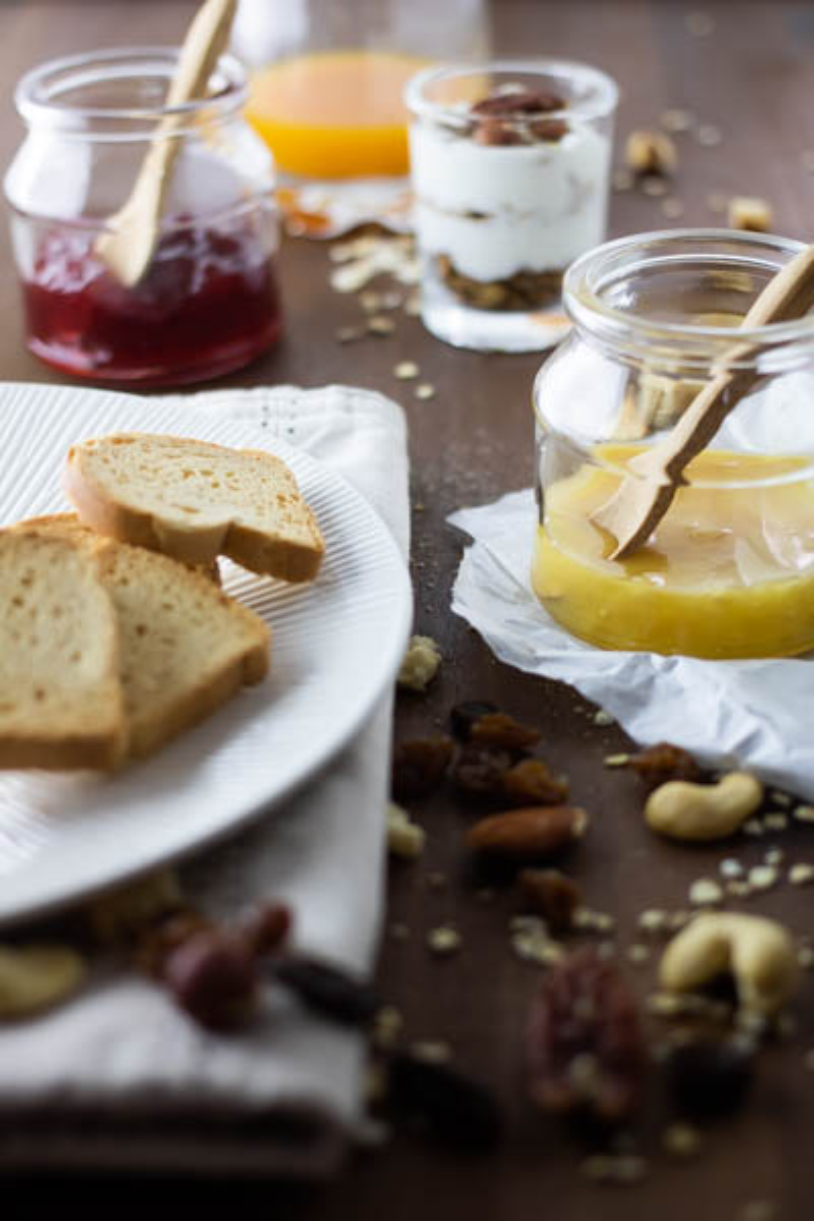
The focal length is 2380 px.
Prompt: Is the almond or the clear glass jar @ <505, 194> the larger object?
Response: the clear glass jar

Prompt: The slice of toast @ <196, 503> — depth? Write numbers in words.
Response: fifty-one centimetres

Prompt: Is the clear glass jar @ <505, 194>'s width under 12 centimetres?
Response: yes

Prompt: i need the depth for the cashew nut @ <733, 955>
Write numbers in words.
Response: forty-two centimetres

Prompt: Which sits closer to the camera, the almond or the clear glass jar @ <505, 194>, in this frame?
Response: the almond

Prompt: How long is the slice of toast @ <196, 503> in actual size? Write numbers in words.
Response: six centimetres

